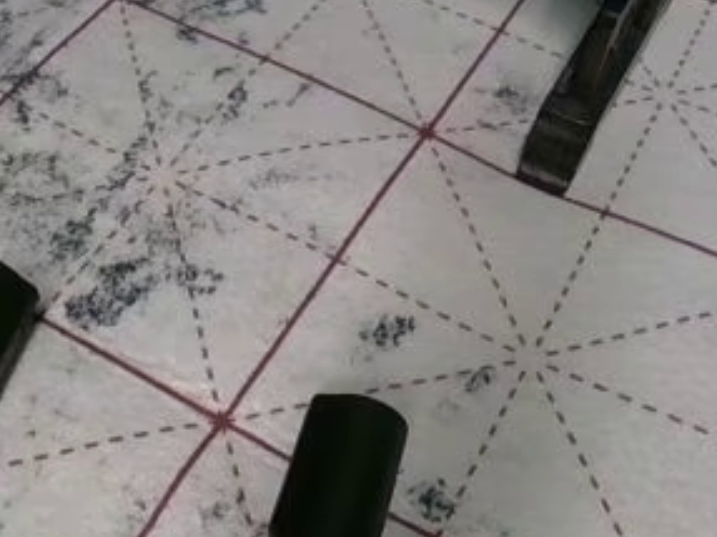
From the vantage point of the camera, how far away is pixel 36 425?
203 millimetres

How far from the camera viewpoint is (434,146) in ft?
0.864

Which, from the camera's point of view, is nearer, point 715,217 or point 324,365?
point 324,365

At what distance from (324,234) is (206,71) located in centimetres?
6.5

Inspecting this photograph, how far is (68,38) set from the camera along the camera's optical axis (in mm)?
276

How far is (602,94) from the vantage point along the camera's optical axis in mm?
248

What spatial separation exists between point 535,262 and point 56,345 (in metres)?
0.114

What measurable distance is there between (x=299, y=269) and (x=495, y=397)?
54mm

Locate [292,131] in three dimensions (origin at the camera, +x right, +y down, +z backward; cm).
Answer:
(-1.8, -3.6, -26.1)

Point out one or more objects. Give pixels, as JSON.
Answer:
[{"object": "water-based marker", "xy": [322, 515]}]

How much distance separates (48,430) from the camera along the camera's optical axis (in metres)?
0.202

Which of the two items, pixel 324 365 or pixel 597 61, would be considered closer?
pixel 324 365

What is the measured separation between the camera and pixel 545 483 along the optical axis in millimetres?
207

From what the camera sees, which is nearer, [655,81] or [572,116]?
[572,116]

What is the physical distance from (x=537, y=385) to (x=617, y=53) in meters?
0.087

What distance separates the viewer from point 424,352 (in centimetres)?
22.4

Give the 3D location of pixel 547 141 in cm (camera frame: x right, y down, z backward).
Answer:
(4.6, -3.1, -25.2)

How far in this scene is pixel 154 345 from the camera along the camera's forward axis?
218 millimetres
